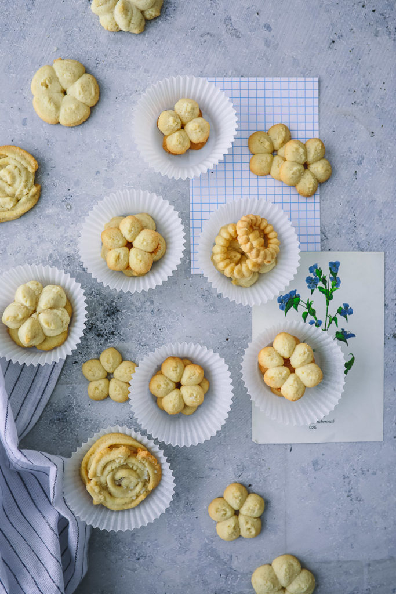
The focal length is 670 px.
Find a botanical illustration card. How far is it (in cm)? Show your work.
Position in the image: (351, 326)
Edges: (330, 441), (341, 252)
Span in the image = sqrt((341 - 330)^2 + (441 - 252)^2) = 189 px
Actual span: about 13.7 cm
Distance from the camera = focal length * actual span / span in the image = 670 * 13.7 / 189 = 48.6 cm
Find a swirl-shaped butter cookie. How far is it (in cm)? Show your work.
Position in the image: (119, 471)
Edges: (82, 460), (157, 484)
Span in the image = sqrt((157 - 82)^2 + (484 - 460)^2) = 79 px
Actual span: about 5.2 cm
Distance from the camera = focal length * actual span / span in the image = 670 * 5.2 / 79 = 44.1 cm
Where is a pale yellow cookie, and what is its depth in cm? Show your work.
Position in the image: (64, 93)
Edges: (36, 72), (90, 112)
Span in the image = sqrt((90 - 36)^2 + (112 - 72)^2) = 67 px
Actual span: about 4.6 cm
Distance from the camera = focal length * actual span / span in the image = 670 * 4.6 / 67 = 46.0 cm
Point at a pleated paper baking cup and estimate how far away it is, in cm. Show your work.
Position in the image: (123, 515)
Edges: (64, 486), (173, 493)
Span in the image = sqrt((173 - 64)^2 + (493 - 486)^2) = 109 px
Actual span: about 7.4 cm
Distance from the camera = focal length * actual span / span in the image = 670 * 7.4 / 109 = 45.5 cm
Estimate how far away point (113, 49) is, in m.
0.48
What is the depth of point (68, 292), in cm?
45.3
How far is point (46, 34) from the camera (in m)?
0.47
